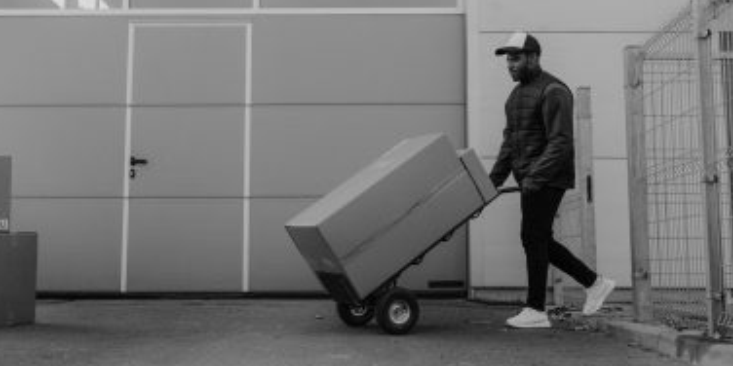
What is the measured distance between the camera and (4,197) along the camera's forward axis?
5803mm

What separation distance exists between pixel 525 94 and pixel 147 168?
3.26 meters

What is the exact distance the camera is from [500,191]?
18.3 feet

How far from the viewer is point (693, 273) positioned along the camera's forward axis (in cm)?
479

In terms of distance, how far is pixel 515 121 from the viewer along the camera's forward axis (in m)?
5.86

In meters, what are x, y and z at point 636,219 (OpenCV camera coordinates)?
(1.47, 0.20, 5.39)

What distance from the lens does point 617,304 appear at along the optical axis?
7038mm

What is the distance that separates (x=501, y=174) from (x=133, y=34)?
3.41 m

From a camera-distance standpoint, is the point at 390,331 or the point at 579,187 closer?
the point at 390,331

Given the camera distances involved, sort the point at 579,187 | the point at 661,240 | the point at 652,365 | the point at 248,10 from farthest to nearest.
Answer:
the point at 248,10
the point at 579,187
the point at 661,240
the point at 652,365

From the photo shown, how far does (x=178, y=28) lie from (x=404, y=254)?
11.1ft

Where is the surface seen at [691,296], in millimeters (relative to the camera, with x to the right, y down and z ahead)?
(1566, 550, 4796)

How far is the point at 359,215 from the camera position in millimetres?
5150

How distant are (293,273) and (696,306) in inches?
139

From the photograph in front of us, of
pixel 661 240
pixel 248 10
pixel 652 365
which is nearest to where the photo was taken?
pixel 652 365

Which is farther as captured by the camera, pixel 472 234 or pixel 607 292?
pixel 472 234

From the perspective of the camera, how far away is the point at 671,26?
492 centimetres

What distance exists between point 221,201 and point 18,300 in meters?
2.10

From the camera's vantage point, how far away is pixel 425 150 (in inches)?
209

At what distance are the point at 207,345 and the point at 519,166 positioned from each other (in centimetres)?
211

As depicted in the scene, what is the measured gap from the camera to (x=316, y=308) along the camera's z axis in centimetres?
690

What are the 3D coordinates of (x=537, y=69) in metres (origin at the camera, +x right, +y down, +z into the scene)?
(1.01, -0.68, 5.84)
